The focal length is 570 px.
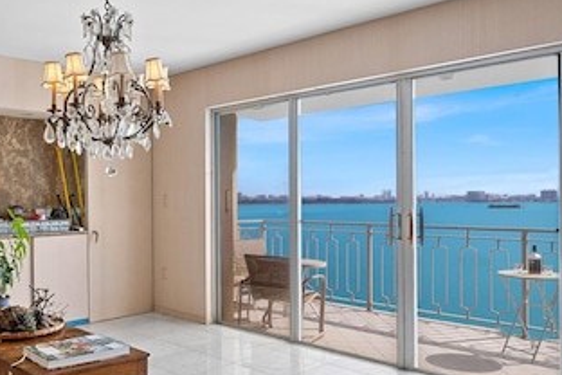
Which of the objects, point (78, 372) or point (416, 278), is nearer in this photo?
point (78, 372)

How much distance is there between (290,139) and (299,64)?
0.67 meters

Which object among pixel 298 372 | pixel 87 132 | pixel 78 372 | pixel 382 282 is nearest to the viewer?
pixel 78 372

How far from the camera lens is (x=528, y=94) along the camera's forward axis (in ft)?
13.5

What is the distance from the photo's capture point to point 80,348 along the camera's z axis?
8.38 feet

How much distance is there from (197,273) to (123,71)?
3155mm

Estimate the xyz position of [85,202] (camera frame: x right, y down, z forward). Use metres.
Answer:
(-2.07, 0.16, 5.74)

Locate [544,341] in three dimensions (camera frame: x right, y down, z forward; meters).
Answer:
(1.84, 1.11, 4.44)

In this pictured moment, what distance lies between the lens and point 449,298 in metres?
5.03

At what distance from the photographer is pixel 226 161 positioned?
19.0 feet

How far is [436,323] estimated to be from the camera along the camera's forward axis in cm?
523

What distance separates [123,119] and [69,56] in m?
0.50

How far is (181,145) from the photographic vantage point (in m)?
6.01

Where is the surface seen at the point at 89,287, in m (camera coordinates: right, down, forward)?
(-2.01, 1.05, 5.67)

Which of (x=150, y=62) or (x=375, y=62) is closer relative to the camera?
(x=150, y=62)

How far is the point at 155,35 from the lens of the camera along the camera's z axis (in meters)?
4.55

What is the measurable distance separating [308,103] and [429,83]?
1121 millimetres

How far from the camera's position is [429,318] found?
16.8 ft

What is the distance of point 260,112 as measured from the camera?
556 centimetres

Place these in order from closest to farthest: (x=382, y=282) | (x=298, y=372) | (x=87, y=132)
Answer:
1. (x=87, y=132)
2. (x=298, y=372)
3. (x=382, y=282)

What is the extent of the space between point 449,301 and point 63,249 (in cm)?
360

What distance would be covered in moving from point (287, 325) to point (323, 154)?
161 centimetres
